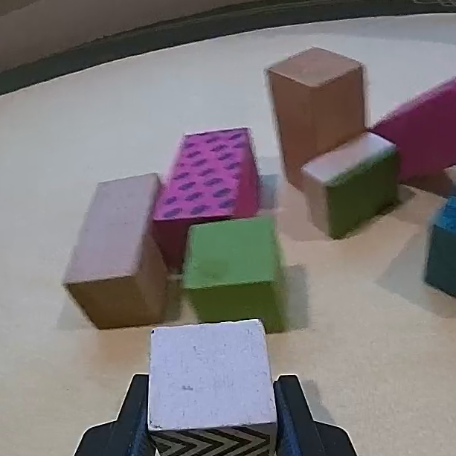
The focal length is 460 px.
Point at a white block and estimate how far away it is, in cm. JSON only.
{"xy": [210, 412], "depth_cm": 9.8}
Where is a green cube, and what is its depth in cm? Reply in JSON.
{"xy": [235, 257], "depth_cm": 14.8}
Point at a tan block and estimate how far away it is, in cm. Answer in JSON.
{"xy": [318, 89], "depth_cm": 15.8}
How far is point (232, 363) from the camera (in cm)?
10.6
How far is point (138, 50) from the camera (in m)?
0.407
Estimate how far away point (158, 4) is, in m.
0.459
